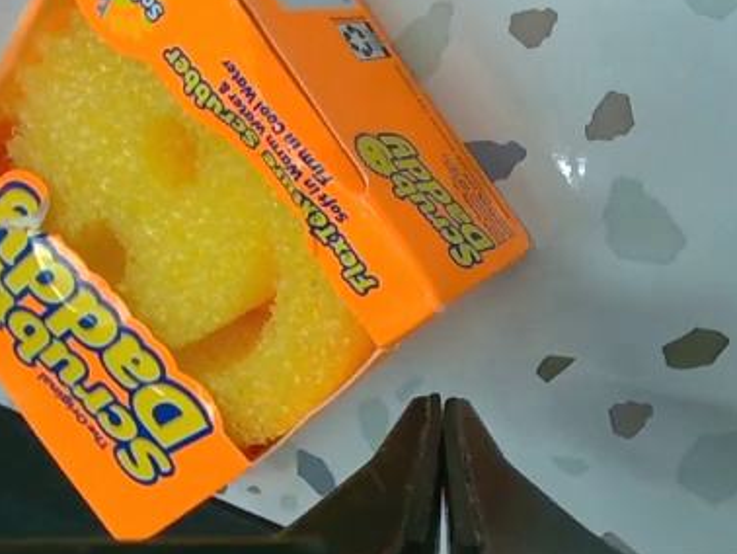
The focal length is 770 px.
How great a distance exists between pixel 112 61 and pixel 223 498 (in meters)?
0.144

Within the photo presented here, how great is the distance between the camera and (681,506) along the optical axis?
166mm

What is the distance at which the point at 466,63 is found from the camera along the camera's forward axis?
16.4 centimetres

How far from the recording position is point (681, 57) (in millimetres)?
141

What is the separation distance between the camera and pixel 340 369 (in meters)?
0.155

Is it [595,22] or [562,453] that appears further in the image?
[562,453]

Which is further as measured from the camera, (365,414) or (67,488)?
(67,488)

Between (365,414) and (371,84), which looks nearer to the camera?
(371,84)

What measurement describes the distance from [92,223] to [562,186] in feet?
0.346

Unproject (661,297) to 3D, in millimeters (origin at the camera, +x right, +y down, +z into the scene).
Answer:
(61, 4, 155)

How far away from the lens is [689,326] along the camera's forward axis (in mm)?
154

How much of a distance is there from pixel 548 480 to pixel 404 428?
7.6 centimetres

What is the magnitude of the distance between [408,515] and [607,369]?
0.095 meters

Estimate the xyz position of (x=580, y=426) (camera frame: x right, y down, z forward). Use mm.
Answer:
(49, 35, 174)

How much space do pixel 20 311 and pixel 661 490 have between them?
0.534ft

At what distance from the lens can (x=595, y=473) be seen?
0.175 meters

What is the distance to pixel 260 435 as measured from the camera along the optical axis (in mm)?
173

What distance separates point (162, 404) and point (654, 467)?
11.5cm

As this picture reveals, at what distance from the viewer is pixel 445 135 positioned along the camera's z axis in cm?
16.5

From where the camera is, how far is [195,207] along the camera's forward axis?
0.165 m

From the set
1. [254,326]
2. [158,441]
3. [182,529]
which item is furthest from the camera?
[182,529]

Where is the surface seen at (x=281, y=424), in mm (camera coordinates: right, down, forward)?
(-19, 32, 169)

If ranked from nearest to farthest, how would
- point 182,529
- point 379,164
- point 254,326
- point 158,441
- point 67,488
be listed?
1. point 379,164
2. point 254,326
3. point 158,441
4. point 182,529
5. point 67,488
